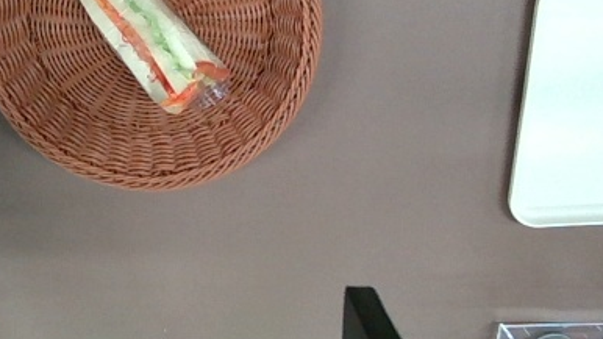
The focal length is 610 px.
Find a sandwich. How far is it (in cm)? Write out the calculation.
Pixel: (181, 74)
Edges: (123, 62), (174, 13)
Apparent size = √((174 - 123)² + (62 - 13)²) = 71 px
Actual size ≈ 5.5 cm
Depth = focal length × actual size / apparent size = 610 × 5.5 / 71 = 47.3 cm
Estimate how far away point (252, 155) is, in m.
0.542
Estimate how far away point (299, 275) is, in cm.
65.5
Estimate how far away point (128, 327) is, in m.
0.676
